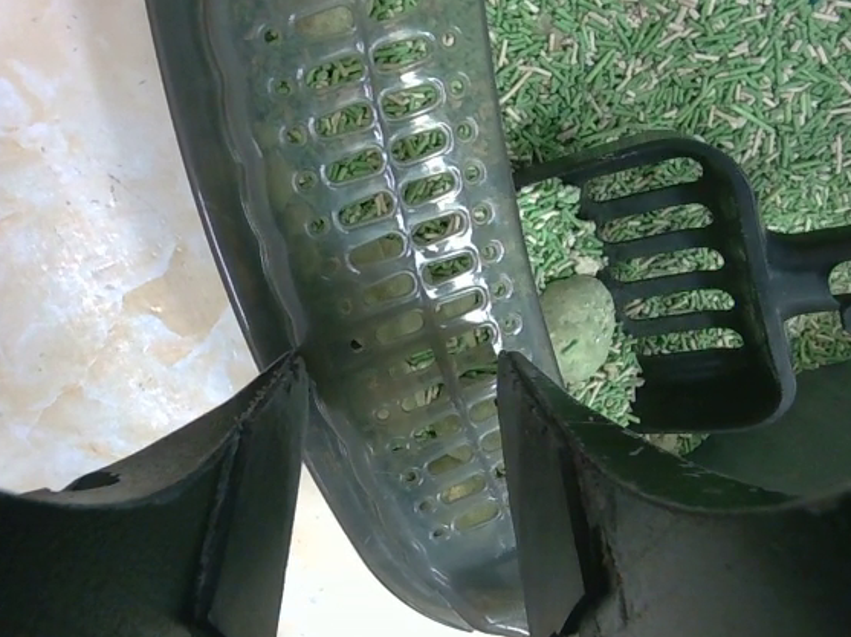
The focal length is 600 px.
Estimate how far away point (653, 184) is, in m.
0.177
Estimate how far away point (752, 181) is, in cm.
20.1
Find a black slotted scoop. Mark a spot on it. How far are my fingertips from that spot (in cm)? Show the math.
Where the fingertips would meet: pixel (404, 368), depth ~ 14.9 cm
Black slotted scoop: pixel (731, 381), depth ~ 18.0 cm
Forward = object depth - fingertip depth = 18.0 - 14.9 = 3.1 cm
Right of the fingertips ~ 10.0 cm
Down from the fingertips ~ 0.8 cm
Straight-line distance = sqrt(forward**2 + right**2 + down**2) = sqrt(3.1**2 + 10.0**2 + 0.8**2) = 10.5 cm
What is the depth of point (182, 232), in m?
0.200
